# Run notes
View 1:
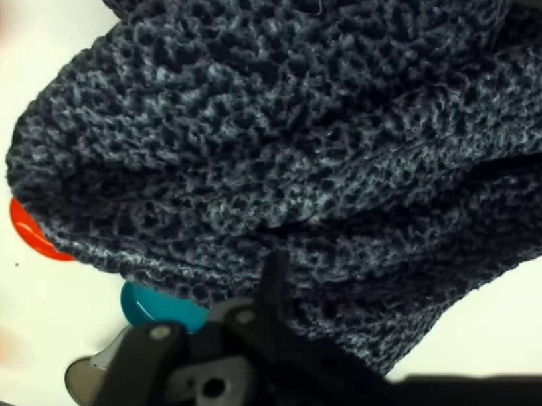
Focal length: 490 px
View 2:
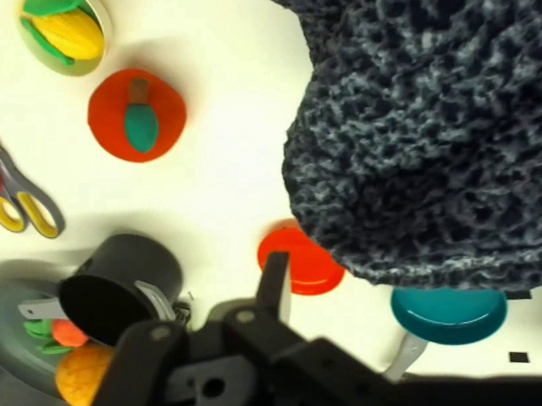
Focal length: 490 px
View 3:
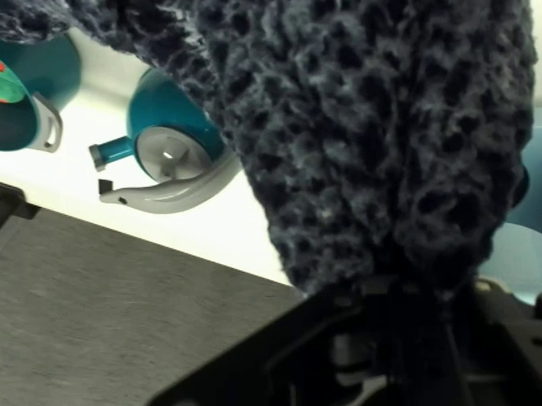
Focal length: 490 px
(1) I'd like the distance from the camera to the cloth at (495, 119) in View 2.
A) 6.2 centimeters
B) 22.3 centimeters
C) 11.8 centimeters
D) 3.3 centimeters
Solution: B
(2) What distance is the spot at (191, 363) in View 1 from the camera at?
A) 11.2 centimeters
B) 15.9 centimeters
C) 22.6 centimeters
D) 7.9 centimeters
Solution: A
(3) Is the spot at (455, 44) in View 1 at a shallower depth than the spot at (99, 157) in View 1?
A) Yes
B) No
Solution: A
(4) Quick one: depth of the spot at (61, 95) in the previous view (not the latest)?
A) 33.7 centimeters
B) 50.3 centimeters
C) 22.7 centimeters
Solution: B
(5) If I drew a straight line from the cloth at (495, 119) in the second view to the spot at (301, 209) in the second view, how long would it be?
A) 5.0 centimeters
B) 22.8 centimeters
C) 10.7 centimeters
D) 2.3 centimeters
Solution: C
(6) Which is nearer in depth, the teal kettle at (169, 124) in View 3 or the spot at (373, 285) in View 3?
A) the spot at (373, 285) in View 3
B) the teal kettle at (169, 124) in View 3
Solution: A
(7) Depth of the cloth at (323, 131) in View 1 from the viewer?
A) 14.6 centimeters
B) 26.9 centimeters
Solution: B
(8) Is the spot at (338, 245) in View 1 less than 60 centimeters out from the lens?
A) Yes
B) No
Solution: A
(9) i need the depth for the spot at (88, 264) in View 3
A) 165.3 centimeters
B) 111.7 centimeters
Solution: B
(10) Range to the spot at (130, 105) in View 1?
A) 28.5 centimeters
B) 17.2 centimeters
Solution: A
